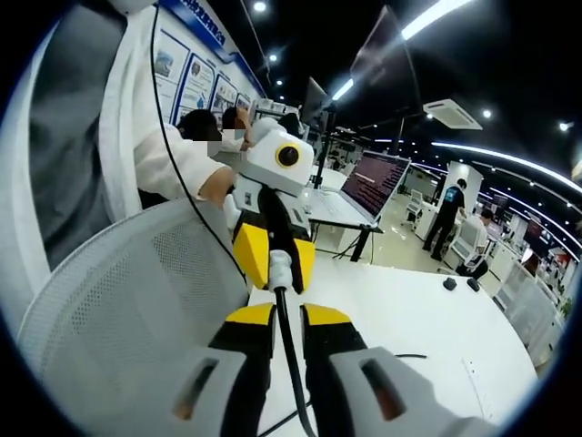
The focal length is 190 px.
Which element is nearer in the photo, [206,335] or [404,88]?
[206,335]

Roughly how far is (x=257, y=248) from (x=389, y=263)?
2757 millimetres

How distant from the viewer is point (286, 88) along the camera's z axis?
4.331 metres

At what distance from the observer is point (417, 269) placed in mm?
2421

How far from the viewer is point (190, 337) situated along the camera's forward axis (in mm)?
215

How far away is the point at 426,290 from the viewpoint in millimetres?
552

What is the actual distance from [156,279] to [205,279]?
99 mm

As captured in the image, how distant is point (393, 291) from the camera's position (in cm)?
52.6

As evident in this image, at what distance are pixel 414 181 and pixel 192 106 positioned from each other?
590.6 centimetres

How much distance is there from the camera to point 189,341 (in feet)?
0.688

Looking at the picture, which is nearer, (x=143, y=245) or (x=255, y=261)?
(x=255, y=261)

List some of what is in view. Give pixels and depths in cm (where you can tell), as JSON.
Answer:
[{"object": "gland", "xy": [279, 266], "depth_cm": 13.4}, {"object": "black cable", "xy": [292, 365]}]

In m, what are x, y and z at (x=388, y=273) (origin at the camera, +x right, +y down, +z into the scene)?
(0.361, 0.194, 0.626)

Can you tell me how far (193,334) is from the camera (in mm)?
223

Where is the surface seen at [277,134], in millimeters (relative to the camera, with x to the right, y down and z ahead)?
(-14, -94, 193)

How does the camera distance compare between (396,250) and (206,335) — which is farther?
(396,250)

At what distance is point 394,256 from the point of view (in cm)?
267.8

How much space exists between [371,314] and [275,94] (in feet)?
18.216
